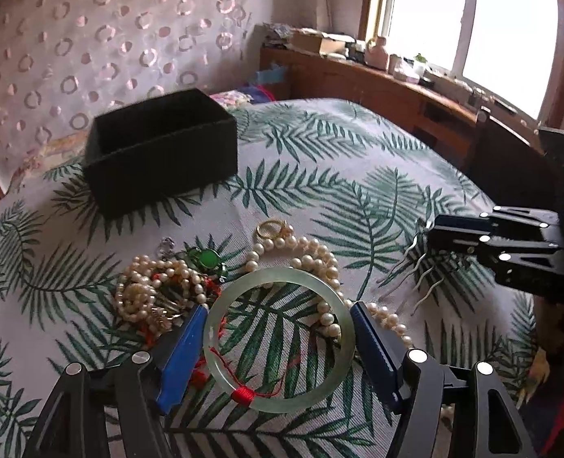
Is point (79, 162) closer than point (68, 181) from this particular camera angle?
No

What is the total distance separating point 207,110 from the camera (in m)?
0.231

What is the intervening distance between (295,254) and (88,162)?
0.173m

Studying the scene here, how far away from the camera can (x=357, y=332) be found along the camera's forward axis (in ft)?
0.328

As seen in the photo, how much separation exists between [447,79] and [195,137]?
63.60 inches

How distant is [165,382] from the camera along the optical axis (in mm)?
63

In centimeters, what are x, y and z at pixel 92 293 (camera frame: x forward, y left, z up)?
(12.9, 12.8, -4.2)

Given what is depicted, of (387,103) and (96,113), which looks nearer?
(387,103)

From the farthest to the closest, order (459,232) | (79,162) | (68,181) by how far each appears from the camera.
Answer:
(79,162) > (68,181) > (459,232)

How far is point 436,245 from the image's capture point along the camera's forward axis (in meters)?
0.170

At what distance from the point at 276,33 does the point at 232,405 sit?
7.496 feet

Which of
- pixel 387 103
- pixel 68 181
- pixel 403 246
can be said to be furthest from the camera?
pixel 387 103

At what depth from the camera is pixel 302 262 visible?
158mm

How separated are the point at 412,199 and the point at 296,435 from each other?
22.5 cm

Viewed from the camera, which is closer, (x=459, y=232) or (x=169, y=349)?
(x=169, y=349)

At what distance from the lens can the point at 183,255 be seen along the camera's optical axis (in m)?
0.160

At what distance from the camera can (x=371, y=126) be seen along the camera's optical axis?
347 mm

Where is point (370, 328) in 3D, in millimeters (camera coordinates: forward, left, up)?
(91, -36, -40)

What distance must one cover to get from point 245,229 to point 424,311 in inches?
5.49

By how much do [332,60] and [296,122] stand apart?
1409 mm

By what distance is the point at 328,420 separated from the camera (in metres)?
0.097

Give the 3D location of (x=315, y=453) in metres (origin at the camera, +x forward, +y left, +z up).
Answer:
(0.084, -0.017, -0.108)

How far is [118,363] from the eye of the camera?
4.07 inches
